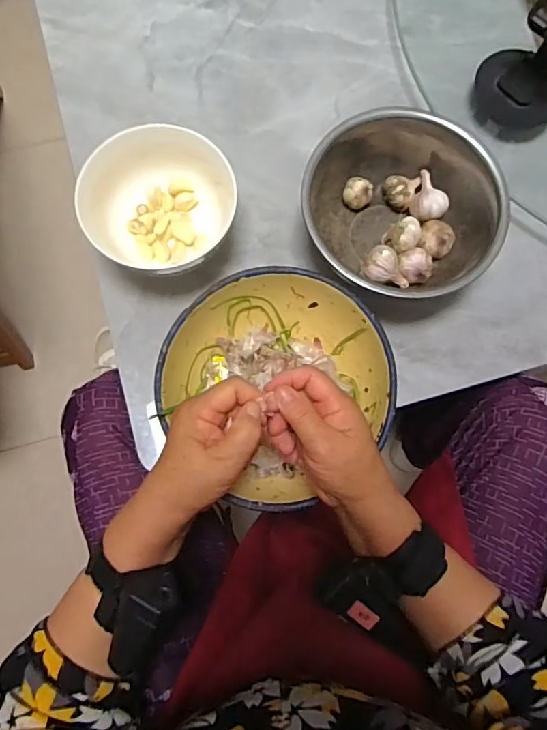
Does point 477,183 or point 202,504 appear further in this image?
point 477,183

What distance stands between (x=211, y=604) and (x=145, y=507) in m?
0.208

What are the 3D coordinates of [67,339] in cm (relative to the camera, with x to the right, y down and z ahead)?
(-40.3, -5.0, 97.1)

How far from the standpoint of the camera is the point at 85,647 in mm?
339

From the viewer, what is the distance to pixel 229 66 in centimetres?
55.8

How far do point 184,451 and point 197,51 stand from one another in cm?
47.5

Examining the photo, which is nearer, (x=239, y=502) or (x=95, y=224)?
(x=239, y=502)

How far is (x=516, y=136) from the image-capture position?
0.573 metres

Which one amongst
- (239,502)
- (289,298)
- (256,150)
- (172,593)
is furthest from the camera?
(256,150)

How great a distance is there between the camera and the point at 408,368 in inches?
19.37

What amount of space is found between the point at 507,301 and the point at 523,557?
0.820ft

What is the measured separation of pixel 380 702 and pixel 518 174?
54.2 centimetres

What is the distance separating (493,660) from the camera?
1.102ft

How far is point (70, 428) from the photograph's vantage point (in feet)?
1.613

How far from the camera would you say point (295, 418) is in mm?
338

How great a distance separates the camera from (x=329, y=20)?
1.888 feet

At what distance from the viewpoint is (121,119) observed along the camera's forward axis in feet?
1.758

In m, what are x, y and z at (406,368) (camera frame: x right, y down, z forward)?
(0.132, 0.004, 0.492)

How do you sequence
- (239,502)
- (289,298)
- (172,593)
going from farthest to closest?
(289,298) > (239,502) > (172,593)

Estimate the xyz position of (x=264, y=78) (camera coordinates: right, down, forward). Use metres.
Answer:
(-0.010, -0.320, 0.554)

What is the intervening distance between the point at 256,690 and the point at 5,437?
796 millimetres

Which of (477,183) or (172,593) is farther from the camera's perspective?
(477,183)

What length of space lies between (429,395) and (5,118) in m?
1.095
